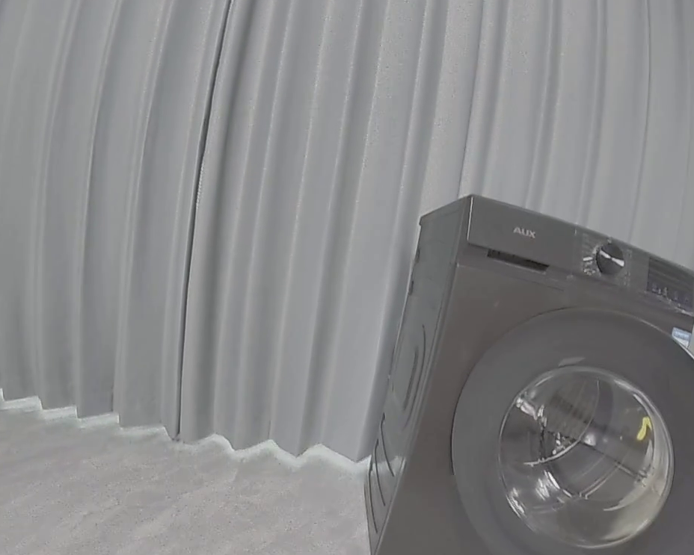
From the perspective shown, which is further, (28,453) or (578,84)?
(578,84)

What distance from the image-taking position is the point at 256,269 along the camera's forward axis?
3.823 ft

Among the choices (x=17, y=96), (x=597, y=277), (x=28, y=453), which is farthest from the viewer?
(x=17, y=96)

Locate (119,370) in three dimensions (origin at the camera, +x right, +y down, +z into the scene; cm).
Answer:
(-76.7, 28.6, 115.3)

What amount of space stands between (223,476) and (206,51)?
1.308 meters

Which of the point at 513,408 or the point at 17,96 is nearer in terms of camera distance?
the point at 513,408

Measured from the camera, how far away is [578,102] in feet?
3.980

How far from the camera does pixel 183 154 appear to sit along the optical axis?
1135 millimetres

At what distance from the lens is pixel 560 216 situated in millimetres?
1232

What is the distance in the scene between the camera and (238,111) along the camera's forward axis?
45.40 inches

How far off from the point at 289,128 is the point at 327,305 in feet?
1.810

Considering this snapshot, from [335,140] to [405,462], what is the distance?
35.56 inches

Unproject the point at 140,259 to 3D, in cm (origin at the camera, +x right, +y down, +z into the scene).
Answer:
(-64.4, -7.9, 114.4)

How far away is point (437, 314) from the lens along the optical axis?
0.738 meters

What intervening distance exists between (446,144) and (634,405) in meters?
0.879

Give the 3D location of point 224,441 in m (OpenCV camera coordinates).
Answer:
(-0.434, 0.571, 1.243)

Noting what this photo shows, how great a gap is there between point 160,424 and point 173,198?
0.779 meters

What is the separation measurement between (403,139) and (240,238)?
568 millimetres

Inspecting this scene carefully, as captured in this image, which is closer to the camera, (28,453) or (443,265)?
(443,265)

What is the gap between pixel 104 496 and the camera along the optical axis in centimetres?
80.4

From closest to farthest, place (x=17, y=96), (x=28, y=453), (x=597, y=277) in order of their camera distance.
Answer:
(x=597, y=277) < (x=28, y=453) < (x=17, y=96)

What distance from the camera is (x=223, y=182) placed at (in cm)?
116.0

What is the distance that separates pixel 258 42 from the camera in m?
1.147
